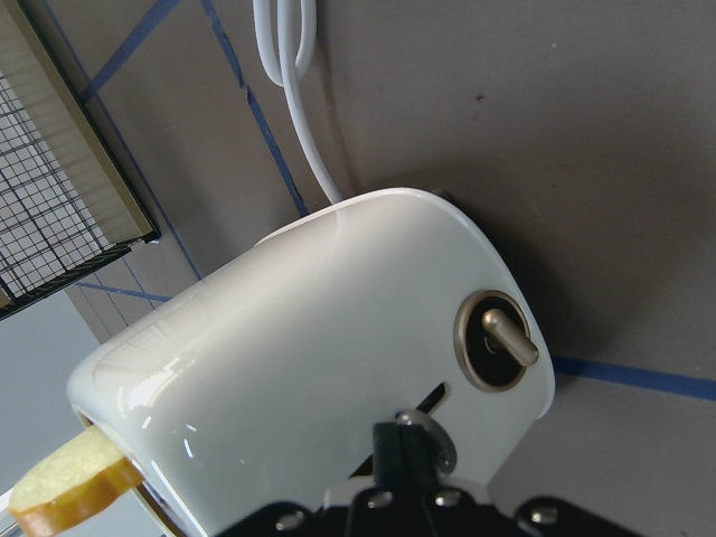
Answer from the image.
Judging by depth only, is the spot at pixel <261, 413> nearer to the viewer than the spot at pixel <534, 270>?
yes
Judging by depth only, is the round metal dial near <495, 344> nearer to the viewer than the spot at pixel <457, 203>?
yes
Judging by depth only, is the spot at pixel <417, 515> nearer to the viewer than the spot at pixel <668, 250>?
yes
